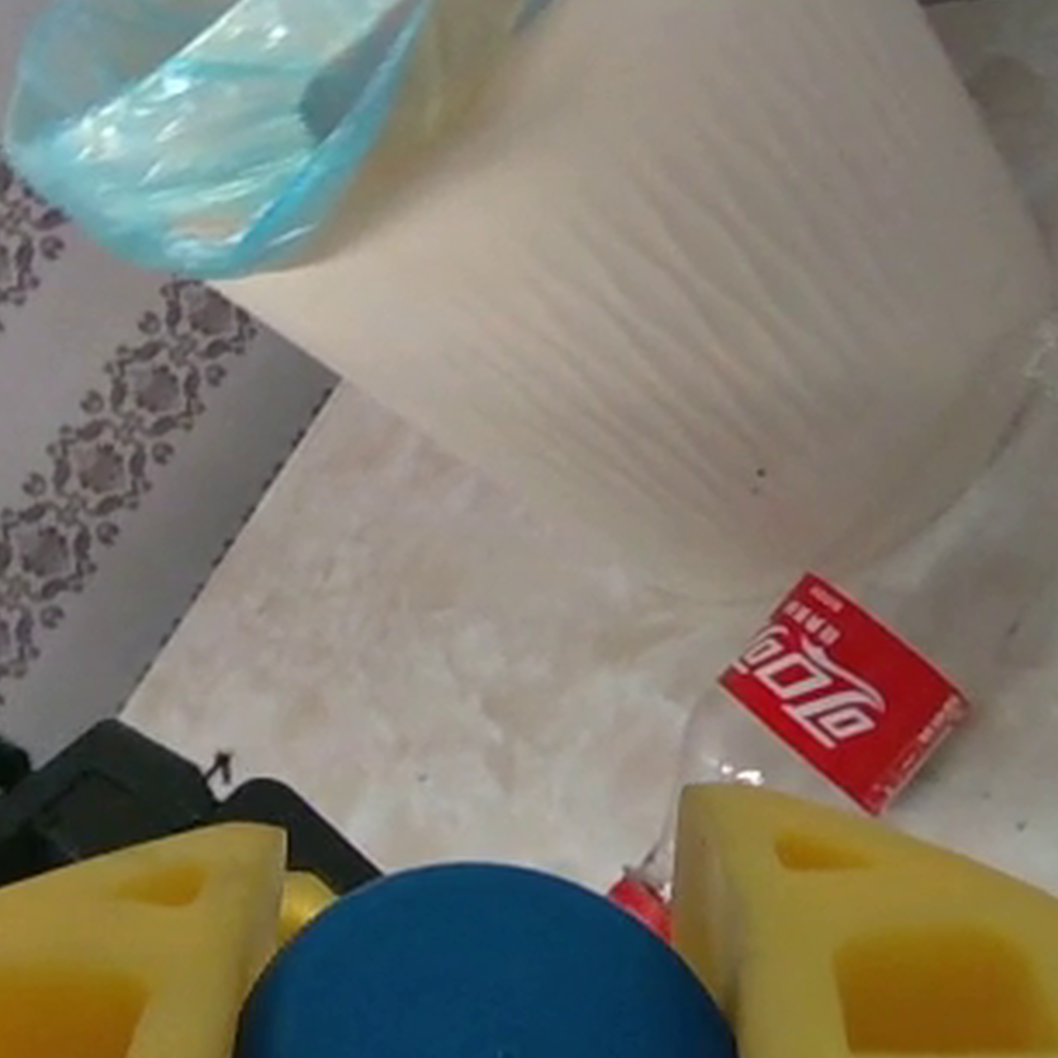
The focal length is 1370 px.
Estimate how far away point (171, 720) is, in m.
0.741
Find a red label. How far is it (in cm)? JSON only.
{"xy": [828, 679], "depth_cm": 39.8}
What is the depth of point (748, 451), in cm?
44.1
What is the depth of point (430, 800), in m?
0.566
